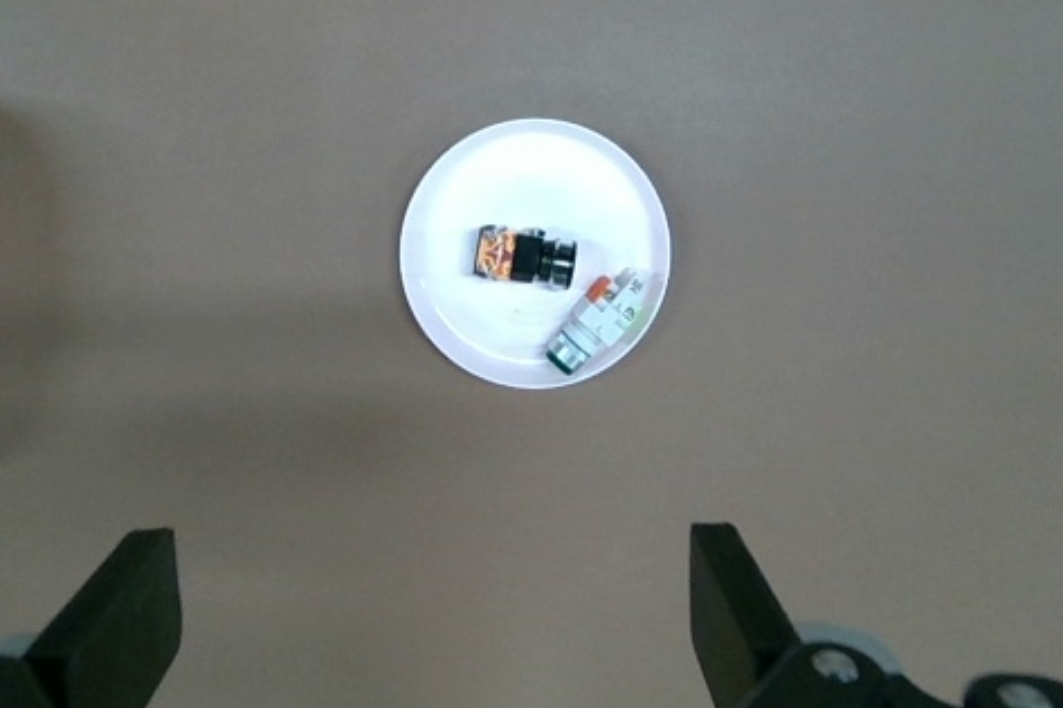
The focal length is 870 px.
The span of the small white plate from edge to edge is 7 inches.
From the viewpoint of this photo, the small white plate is 24 inches away.
